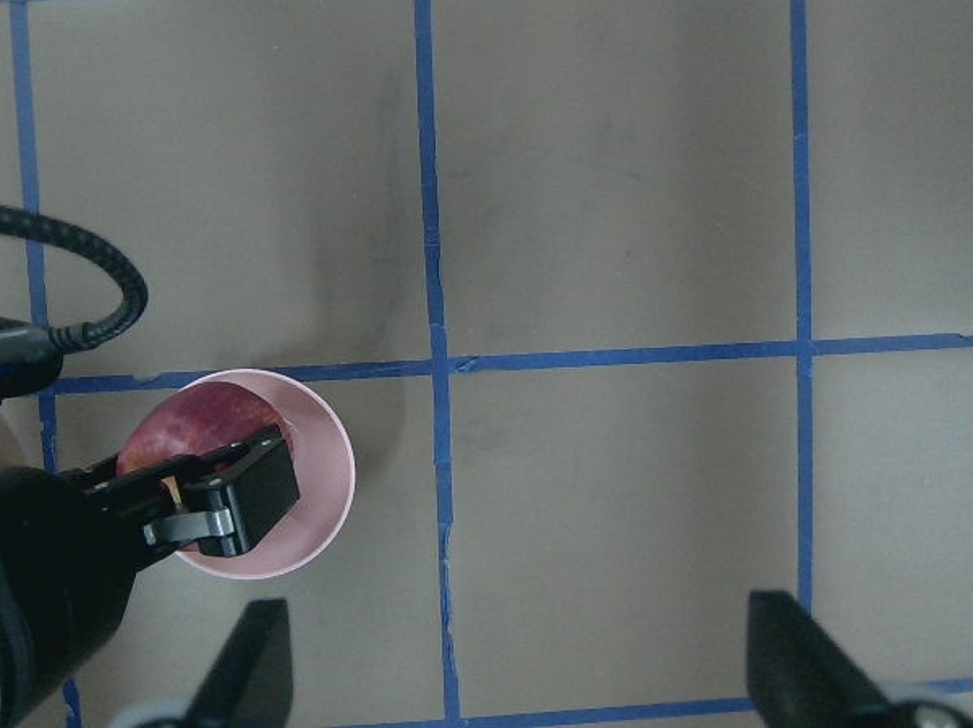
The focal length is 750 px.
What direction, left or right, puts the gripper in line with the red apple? Confirmed: left.
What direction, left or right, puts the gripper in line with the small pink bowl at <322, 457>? Confirmed: left.
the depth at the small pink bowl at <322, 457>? Roughly 18.1 in from the viewpoint.
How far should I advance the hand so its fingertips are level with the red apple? The red apple is 8.0 in ahead.
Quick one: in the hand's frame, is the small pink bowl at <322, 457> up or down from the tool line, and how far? It's 1.7 in down.
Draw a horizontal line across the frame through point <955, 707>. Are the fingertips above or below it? In the frame, the fingertips are above point <955, 707>.
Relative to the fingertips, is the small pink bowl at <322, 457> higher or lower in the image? In the image, the small pink bowl at <322, 457> appears higher than the fingertips.
